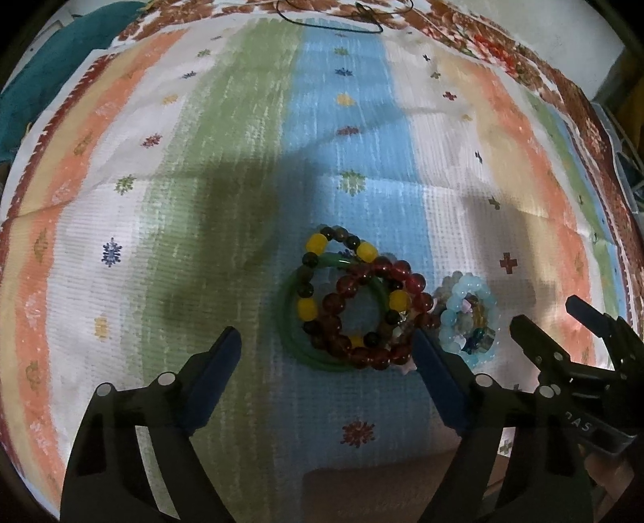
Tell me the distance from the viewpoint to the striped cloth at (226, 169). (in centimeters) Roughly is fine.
I'd say 17 cm.
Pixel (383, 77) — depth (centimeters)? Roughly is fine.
Approximately 23 cm.
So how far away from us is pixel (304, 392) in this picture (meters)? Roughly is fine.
Roughly 0.14 m.
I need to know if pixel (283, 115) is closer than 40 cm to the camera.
Yes
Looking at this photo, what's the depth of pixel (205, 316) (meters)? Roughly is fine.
Around 0.14 m.
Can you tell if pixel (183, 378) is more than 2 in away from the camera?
Yes
